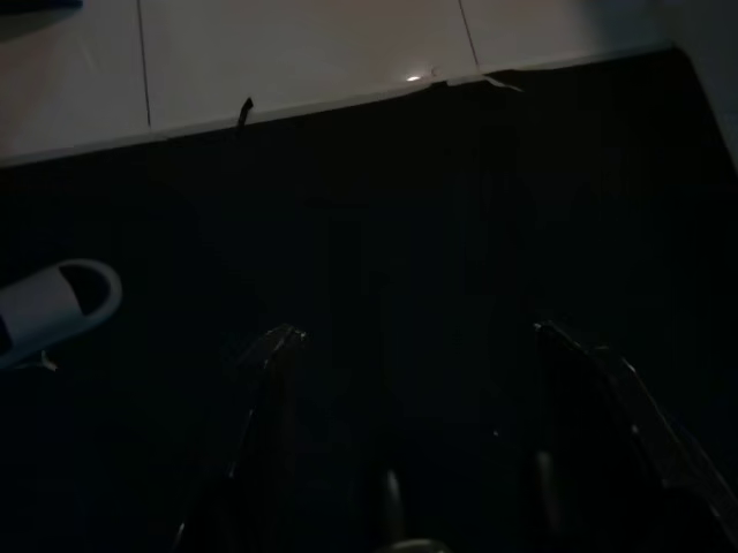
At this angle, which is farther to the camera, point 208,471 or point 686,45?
point 686,45

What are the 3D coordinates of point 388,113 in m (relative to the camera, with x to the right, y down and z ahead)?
(0.023, -0.259, 0.746)

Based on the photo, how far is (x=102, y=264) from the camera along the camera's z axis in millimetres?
655

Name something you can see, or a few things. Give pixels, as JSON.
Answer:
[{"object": "white slipper", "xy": [51, 301]}]

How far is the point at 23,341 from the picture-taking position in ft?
2.039

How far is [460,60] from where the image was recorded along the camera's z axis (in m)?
0.803

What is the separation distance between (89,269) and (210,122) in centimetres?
27.8

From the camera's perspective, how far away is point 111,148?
706mm

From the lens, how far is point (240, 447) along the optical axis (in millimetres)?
73

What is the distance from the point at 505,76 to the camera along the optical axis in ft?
2.562

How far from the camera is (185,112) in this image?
0.720 meters

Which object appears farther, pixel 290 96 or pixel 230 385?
pixel 290 96

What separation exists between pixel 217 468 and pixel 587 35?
1004 mm

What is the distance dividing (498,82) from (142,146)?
0.576 m

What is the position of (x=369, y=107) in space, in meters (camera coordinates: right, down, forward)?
(-0.006, -0.268, 0.745)

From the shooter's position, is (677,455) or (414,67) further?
(414,67)

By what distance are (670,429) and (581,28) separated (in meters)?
0.978

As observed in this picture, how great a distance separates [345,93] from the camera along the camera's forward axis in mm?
756
